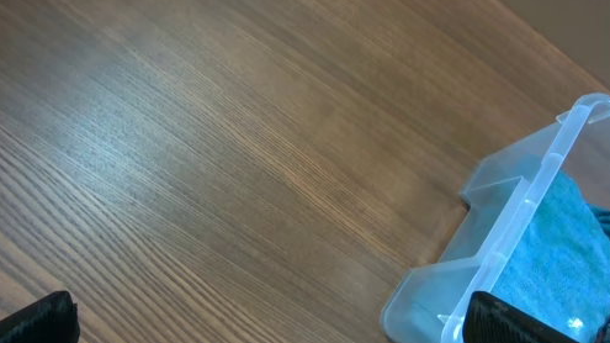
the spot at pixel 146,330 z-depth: 33.5 cm
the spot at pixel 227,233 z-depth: 37.4 cm
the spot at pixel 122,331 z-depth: 32.9 cm
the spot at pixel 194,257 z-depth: 36.0 cm
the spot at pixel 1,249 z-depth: 31.6 cm
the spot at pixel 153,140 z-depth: 37.4 cm
